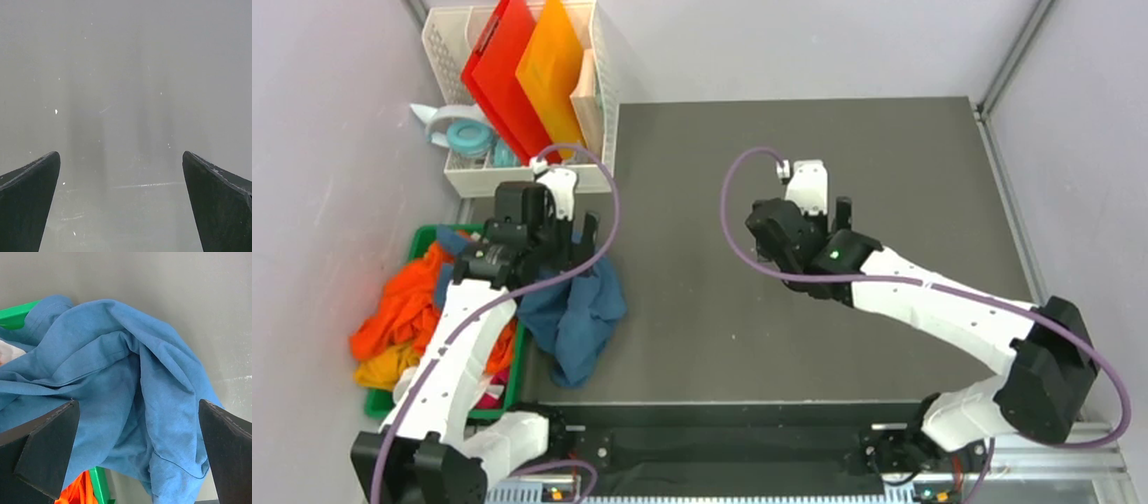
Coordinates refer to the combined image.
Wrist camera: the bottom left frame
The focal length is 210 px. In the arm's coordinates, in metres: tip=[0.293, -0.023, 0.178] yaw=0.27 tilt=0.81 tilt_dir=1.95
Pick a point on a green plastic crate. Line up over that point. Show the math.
Green plastic crate: at (8, 314)
Where the gripper would land: (147, 391)
Offset right in the image ≈ -0.177 m
Offset up in the image ≈ 0.095 m
Image right, in the arm's axes = (cos(yaw), sin(yaw)) = (cos(0.27), sin(0.27)) = (0.964, 0.267)
Image up, in the arm's axes = (-sin(yaw), cos(yaw)) = (-0.267, 0.964)
Move = offset right × image right + offset up × image up = -0.177 × (0.964, 0.267) + 0.095 × (-0.267, 0.964) = (-0.196, 0.044) m
Target = tip + move = (0.293, -0.023) + (-0.196, 0.044) = (0.097, 0.021) m
Length of the move = √((-0.196)² + 0.044²) = 0.201 m
Already lined up (within 0.02 m)? 0.201 ≥ 0.02, so no
